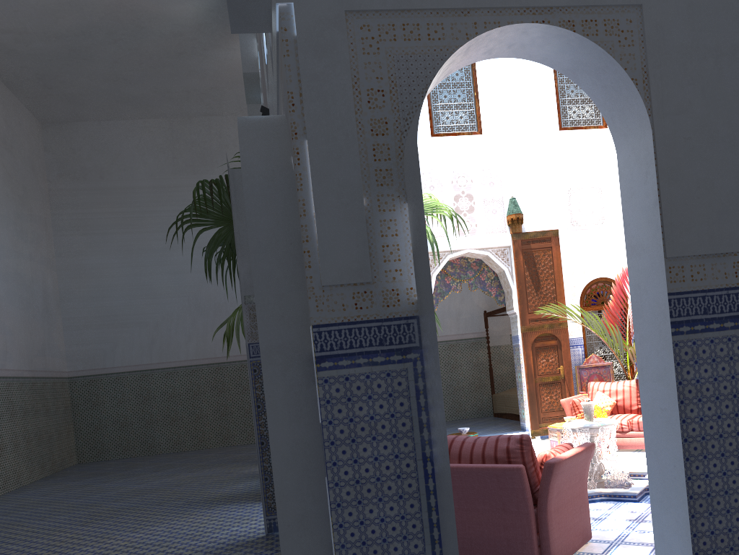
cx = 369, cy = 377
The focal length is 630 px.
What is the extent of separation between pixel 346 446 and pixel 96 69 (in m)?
8.39

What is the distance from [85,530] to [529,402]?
16.8ft

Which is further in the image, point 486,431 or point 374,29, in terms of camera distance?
point 486,431

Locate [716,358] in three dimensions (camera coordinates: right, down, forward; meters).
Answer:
(1.06, -0.06, 1.92)

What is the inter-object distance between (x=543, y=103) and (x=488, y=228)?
172 centimetres

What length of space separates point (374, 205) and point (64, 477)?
764cm

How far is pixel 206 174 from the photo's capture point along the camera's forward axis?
32.6 feet

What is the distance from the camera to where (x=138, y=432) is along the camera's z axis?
9.77 meters

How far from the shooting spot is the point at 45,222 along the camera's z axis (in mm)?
9324

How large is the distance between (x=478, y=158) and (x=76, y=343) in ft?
21.3

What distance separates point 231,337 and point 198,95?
16.8 ft

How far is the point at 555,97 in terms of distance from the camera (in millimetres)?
7823

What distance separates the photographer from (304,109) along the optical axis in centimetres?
175

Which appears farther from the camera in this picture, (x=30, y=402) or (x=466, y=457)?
(x=30, y=402)

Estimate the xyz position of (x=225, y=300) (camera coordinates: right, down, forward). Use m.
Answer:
(-2.27, -1.22, 9.96)

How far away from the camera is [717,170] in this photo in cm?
192

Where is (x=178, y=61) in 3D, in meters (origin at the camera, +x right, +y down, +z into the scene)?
(-2.46, -4.08, 8.16)

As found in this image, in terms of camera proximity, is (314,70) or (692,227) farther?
(692,227)

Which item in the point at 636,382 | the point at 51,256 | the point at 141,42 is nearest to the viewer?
the point at 636,382

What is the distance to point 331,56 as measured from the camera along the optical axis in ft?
5.76

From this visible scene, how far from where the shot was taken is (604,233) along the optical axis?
7.91m

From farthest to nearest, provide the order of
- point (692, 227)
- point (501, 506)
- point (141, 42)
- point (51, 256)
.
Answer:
point (51, 256) → point (141, 42) → point (501, 506) → point (692, 227)

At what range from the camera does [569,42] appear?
1.72 meters
